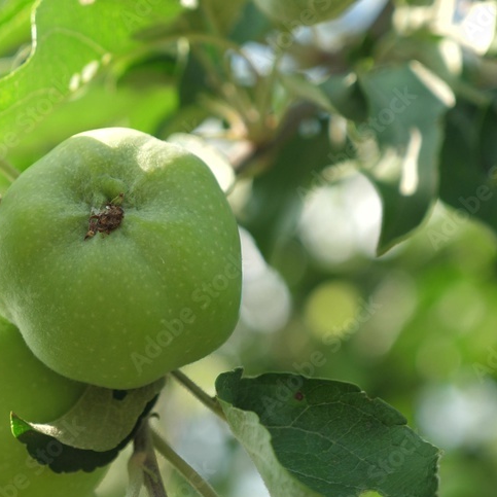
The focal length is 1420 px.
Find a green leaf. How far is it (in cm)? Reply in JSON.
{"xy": [402, 143], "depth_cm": 44.6}
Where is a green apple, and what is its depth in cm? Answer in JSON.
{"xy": [116, 258], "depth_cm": 33.6}
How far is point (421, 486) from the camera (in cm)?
32.9
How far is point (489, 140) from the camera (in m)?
0.463
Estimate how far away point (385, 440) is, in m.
0.343
